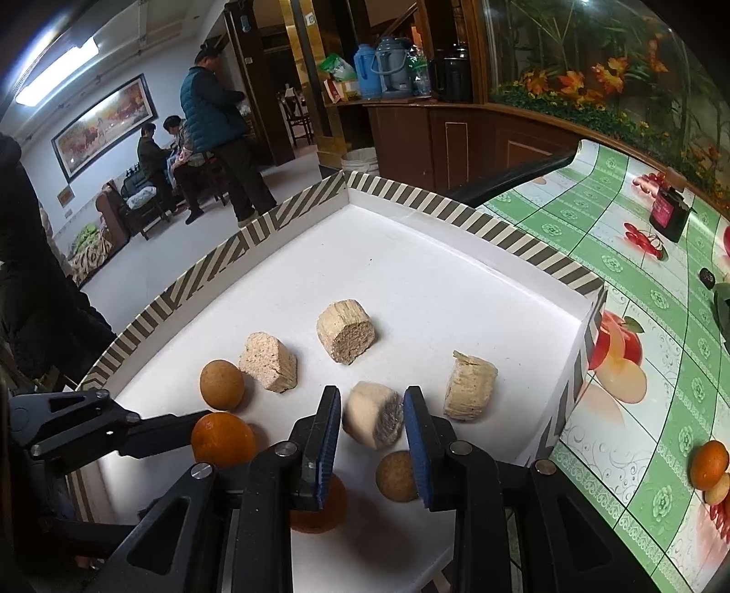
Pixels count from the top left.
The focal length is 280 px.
distance from camera to the point at 434,178 = 123.8 centimeters
real distance the point at 434,178 to the point at 171,336 = 137.8 centimeters
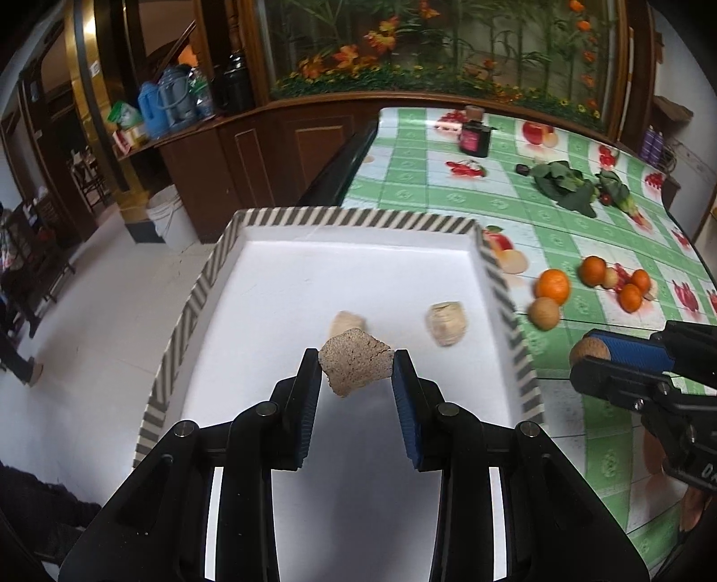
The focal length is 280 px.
distance from camera to the point at 493,148 = 44.7 centimeters
real distance the point at 238,306 to the point at 327,123 = 117.7 centimeters
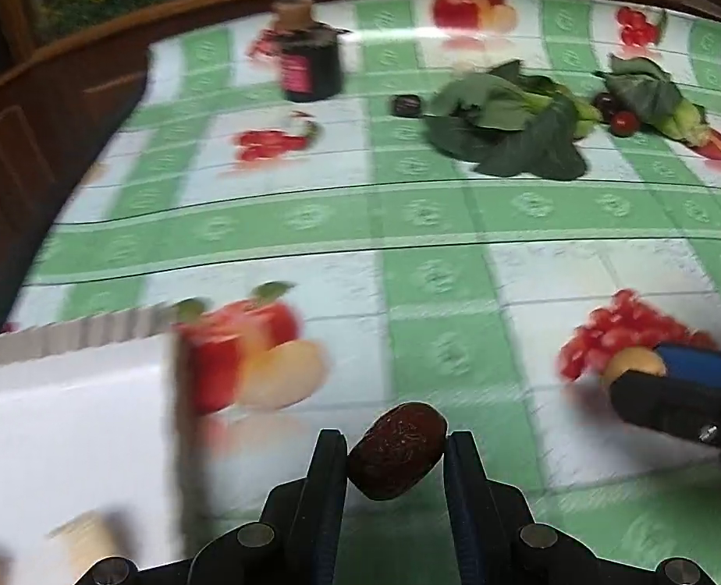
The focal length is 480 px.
distance from camera to the point at 448,407 = 19.4 centimeters
real distance the point at 603,325 to the point at 554,487 = 9.0 centimeters
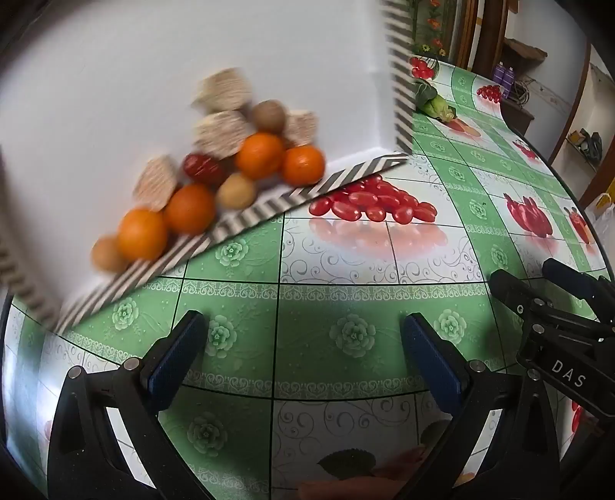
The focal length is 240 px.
distance from camera to the point at 396,162 = 18.6 centimeters
real distance the point at 418,393 to the point at 381,432 = 2.7 centimeters
